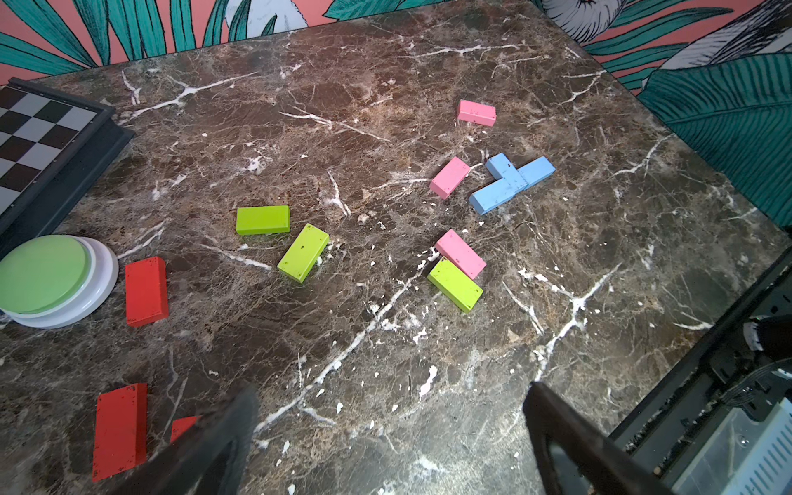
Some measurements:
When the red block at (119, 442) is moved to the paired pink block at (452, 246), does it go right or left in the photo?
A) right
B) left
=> A) right
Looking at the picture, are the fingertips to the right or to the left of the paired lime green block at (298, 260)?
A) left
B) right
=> B) right
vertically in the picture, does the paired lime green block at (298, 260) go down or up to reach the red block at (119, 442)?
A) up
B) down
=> B) down
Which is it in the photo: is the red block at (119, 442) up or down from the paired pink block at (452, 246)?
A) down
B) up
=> A) down
